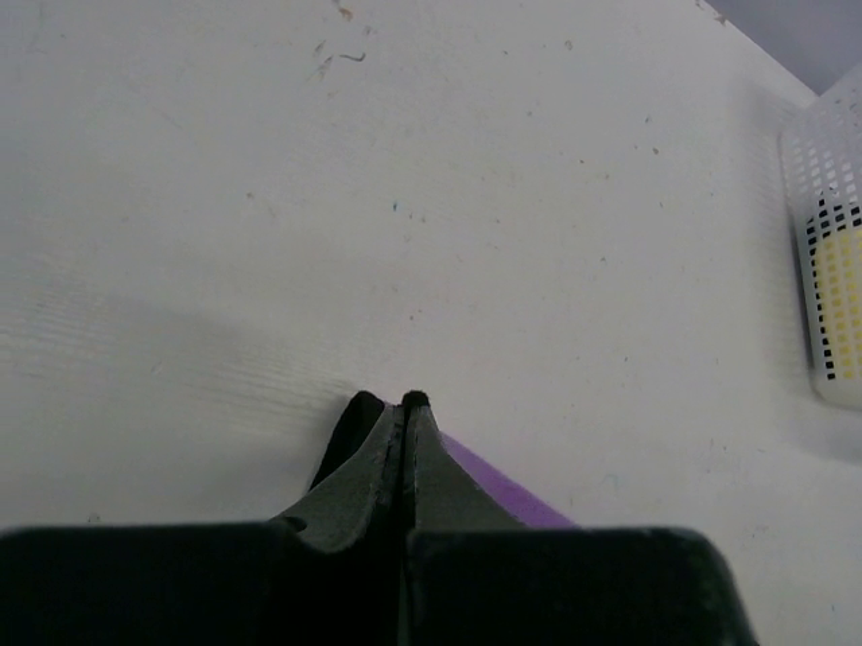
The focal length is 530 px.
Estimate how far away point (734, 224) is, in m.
0.456
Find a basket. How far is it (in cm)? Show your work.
Pixel: (824, 175)
Edge pixels: (820, 97), (820, 393)
Size in the image = 393 - 97 = 296 px
Actual size: about 27.5 cm
Depth = focal length * actual size / size in the image = 530 * 27.5 / 296 = 49.2 cm
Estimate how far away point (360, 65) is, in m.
0.299
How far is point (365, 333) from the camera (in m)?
0.268
